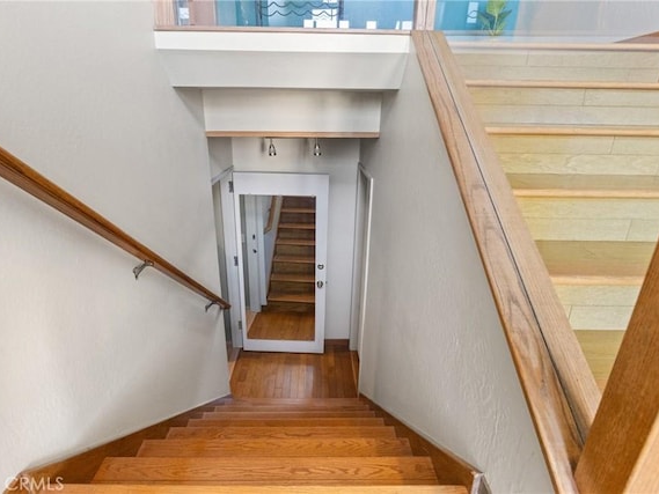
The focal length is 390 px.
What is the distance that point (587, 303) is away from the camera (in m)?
0.95

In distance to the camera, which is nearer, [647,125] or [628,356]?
[628,356]

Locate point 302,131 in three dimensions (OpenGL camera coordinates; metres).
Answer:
(-0.18, 0.78, -2.62)

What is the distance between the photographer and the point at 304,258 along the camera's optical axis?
5.03 m

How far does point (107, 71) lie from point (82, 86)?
0.59ft

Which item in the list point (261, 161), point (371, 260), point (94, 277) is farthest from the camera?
point (261, 161)

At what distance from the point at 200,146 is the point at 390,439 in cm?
196

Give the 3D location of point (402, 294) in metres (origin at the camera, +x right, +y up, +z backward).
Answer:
(0.33, -0.22, -1.81)

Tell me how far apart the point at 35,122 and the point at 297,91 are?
6.00 feet

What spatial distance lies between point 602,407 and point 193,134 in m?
2.28

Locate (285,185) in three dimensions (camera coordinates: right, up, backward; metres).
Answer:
(-0.40, 0.55, -3.50)

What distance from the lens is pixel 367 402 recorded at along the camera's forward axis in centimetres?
301

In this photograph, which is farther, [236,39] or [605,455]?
[236,39]

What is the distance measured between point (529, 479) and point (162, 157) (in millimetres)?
1749

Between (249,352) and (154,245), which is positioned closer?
(154,245)

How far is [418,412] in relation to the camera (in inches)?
61.7

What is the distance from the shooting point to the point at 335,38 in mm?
1908

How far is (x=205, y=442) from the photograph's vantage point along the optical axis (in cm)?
165

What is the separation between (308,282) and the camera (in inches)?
194

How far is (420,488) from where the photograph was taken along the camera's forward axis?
3.52ft

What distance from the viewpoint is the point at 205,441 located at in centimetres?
165

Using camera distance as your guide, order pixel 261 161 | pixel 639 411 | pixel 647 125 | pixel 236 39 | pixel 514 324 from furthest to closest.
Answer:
1. pixel 261 161
2. pixel 236 39
3. pixel 647 125
4. pixel 514 324
5. pixel 639 411

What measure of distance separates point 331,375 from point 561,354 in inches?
130
